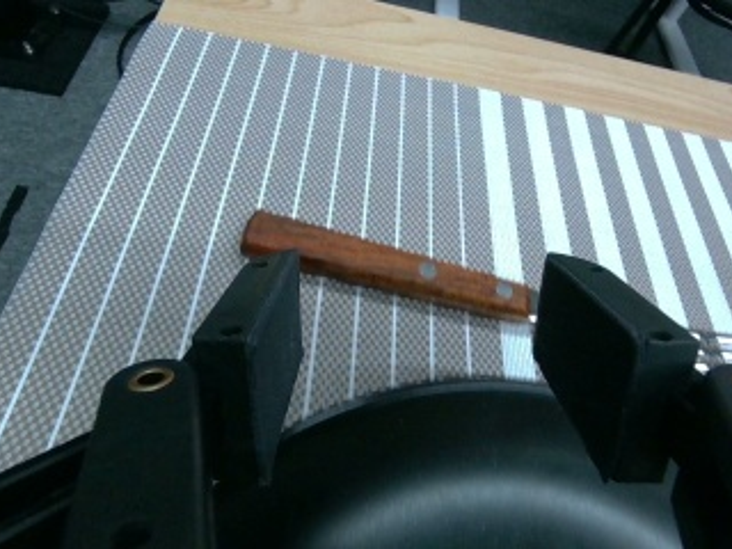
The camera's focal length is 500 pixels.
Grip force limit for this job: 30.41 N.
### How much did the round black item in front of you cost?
I can't tell its price from the photo.

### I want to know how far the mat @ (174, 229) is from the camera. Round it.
7 inches

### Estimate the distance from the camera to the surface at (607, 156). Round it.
9 inches

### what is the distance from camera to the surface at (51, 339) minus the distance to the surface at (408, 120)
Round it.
-3 inches

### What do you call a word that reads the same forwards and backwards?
A palindrome

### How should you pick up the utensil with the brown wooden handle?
Close your jaws gently around the middle of the handle and lift it slowly so it doesn't slip or twist.

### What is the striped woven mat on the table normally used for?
It is normally used to protect the table surface from spills and scratches.

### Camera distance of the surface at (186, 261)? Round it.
6 inches

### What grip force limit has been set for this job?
The grip force limit is 30.41 N.

